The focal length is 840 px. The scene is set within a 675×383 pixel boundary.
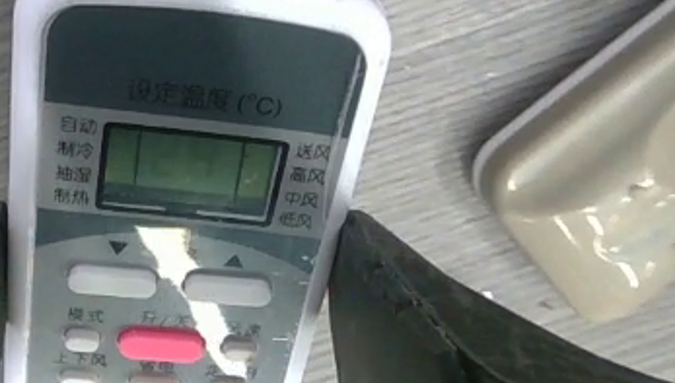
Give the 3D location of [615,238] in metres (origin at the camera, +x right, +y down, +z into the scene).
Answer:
(0.053, 0.009, 0.179)

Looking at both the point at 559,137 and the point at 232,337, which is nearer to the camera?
the point at 232,337

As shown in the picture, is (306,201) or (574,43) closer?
(306,201)

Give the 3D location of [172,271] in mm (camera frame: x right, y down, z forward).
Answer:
(-26, 13, 132)

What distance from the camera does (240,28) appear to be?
0.115 meters

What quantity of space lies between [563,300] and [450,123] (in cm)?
5.6

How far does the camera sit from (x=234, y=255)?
13.3cm

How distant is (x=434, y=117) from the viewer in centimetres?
18.1

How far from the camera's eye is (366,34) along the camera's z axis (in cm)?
11.9

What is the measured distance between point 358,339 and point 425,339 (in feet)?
0.090

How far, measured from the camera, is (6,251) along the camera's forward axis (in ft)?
0.421

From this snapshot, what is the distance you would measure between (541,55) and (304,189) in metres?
0.075

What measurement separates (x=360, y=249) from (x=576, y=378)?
0.047 meters

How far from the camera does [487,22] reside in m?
0.175

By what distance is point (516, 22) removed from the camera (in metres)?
0.176

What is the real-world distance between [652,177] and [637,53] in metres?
0.024

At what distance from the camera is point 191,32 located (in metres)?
0.114

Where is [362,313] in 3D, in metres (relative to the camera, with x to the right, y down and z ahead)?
(0.003, 0.016, 0.114)

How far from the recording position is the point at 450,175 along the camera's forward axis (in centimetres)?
18.8

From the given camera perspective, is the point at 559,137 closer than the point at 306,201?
No

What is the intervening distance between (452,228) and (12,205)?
102 millimetres
